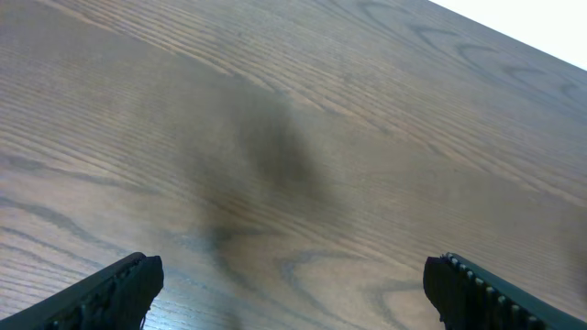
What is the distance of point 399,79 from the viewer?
48.2 centimetres

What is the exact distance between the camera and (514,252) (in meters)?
0.409

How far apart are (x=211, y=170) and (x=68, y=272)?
166 millimetres

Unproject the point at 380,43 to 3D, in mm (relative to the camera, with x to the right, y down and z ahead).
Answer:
(143, -208, 504)

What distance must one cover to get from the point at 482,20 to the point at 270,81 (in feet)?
1.592

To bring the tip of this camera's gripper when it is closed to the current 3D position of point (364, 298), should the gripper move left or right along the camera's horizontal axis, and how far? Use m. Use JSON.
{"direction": "right", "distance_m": 0.079}

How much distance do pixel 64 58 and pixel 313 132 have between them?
31.8 cm

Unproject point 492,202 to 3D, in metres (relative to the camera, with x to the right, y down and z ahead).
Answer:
(0.288, 0.053, 0.433)

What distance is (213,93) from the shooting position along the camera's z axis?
38.7cm

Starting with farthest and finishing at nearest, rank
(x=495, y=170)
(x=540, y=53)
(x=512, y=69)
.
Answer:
(x=540, y=53)
(x=512, y=69)
(x=495, y=170)

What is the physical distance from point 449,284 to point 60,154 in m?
0.375

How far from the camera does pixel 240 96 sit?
0.396 m

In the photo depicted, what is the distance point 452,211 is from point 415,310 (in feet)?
0.478

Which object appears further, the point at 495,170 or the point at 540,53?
the point at 540,53

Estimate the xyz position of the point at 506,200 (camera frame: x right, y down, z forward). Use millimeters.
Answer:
(316, 52, 442)

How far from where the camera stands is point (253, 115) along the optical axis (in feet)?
1.277

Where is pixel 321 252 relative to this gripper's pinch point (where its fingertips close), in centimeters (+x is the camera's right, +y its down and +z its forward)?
(3.1, 6.6, 24.8)

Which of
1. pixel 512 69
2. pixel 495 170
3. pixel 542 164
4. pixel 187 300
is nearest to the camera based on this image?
pixel 187 300

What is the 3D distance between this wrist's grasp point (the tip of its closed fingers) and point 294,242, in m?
0.251

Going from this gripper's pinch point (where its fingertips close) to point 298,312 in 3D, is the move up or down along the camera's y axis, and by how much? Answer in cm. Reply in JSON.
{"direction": "down", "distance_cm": 12.1}

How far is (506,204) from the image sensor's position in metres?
0.438

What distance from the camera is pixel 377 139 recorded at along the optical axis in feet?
1.392

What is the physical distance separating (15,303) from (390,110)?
0.480 meters

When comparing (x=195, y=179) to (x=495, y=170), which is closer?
(x=195, y=179)

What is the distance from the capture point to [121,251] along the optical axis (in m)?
0.294

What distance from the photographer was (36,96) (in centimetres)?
33.0

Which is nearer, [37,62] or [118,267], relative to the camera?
[118,267]
